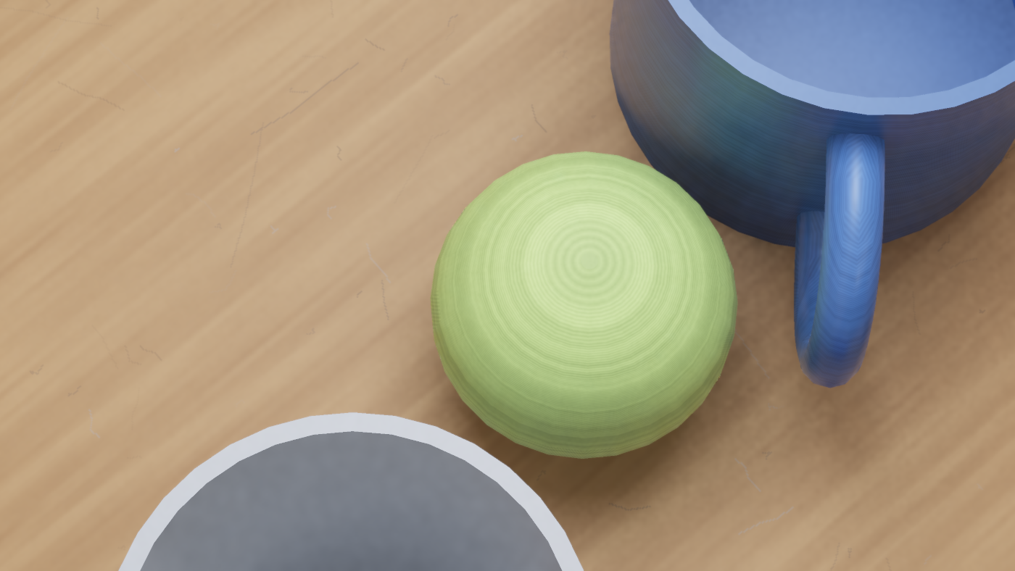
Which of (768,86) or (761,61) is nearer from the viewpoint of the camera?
(768,86)

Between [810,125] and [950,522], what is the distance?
9.1 cm

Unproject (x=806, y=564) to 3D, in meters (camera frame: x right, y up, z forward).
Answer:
(0.055, -0.051, 0.482)

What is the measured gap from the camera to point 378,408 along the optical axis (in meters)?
0.489

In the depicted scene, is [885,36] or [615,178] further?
[885,36]

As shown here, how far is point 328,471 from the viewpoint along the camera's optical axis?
1.387 feet

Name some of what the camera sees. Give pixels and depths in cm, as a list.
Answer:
- mug (808, 134): 44.0 cm

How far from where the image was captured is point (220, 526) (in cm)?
42.2

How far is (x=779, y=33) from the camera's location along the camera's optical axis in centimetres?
50.7

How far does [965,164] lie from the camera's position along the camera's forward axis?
46.7 centimetres

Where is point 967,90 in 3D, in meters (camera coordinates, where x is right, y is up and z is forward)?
(0.075, 0.032, 0.428)

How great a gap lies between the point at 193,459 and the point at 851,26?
0.496 ft

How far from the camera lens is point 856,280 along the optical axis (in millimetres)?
431

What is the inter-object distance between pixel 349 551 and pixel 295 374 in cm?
4.5

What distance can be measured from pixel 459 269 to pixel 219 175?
2.79 inches

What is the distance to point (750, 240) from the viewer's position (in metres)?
0.499

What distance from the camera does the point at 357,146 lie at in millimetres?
504
